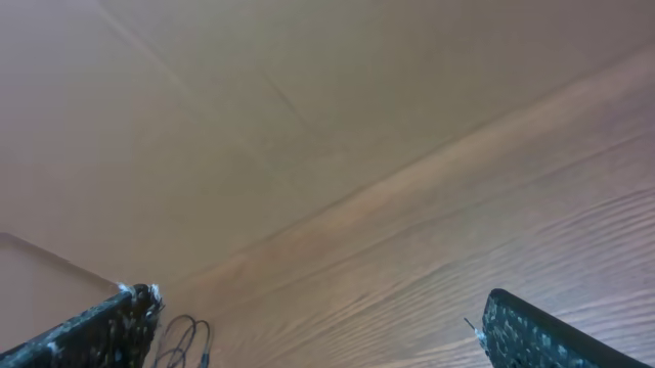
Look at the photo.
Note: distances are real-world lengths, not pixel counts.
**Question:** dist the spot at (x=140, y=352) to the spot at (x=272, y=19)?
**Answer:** Roughly 53.3 centimetres in a straight line.

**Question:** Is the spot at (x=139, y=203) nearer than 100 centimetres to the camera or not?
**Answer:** yes

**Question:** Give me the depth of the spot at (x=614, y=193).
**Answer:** Estimated at 46.2 centimetres.

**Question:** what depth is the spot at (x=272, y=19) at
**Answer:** 52.4 centimetres, roughly.

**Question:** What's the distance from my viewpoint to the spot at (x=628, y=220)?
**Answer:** 43.4 centimetres.

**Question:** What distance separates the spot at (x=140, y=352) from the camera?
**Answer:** I'd say 8.7 centimetres.

